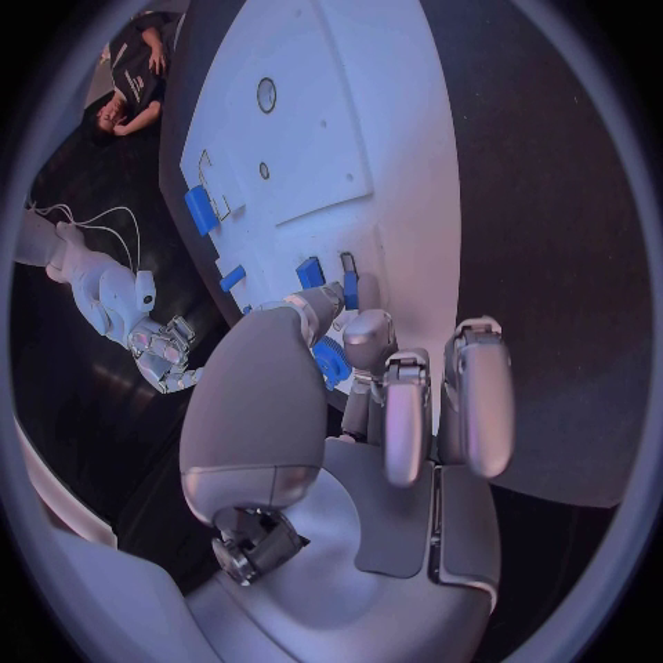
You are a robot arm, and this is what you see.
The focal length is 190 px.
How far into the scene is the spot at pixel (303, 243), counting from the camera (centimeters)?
15.6 centimetres
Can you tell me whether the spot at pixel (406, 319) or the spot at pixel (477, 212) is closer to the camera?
The spot at pixel (477, 212)
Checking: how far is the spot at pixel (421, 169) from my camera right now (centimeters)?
7.9 centimetres
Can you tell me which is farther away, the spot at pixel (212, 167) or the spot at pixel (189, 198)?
The spot at pixel (189, 198)
